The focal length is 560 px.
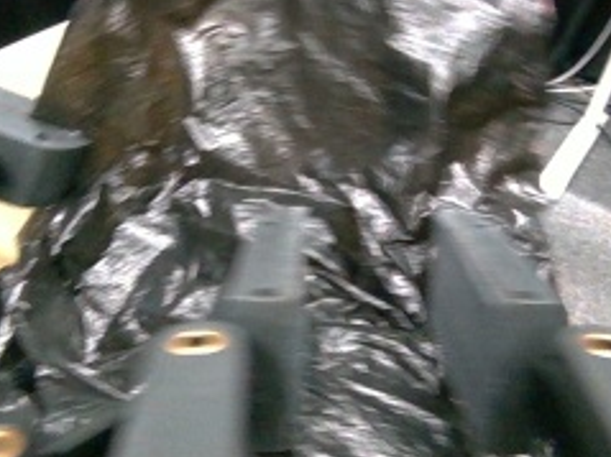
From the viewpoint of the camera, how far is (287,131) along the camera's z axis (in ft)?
0.46

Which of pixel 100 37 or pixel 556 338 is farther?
pixel 100 37

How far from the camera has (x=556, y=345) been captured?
0.07 meters

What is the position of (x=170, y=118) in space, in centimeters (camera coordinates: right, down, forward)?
(-3.5, -2.9, 14.6)

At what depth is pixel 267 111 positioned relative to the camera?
5.55 inches

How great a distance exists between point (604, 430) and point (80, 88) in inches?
5.34

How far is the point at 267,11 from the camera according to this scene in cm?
14.9

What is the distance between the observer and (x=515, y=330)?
71mm

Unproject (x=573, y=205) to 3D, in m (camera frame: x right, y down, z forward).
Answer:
(0.720, -0.062, 1.465)

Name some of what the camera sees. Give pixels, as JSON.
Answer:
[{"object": "bag film", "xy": [318, 52]}]

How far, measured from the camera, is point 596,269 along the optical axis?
1.31 metres

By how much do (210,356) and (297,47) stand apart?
0.10m

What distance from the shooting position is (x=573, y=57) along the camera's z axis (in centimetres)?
173.0

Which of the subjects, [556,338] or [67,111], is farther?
[67,111]

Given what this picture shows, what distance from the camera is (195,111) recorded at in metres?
0.14
